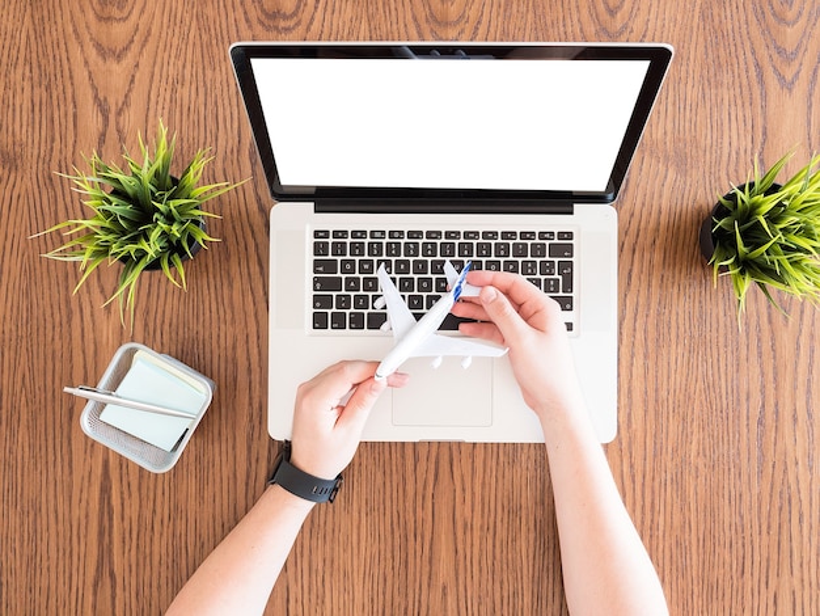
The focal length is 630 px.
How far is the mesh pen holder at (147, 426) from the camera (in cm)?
74.6
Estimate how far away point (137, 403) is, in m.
0.718
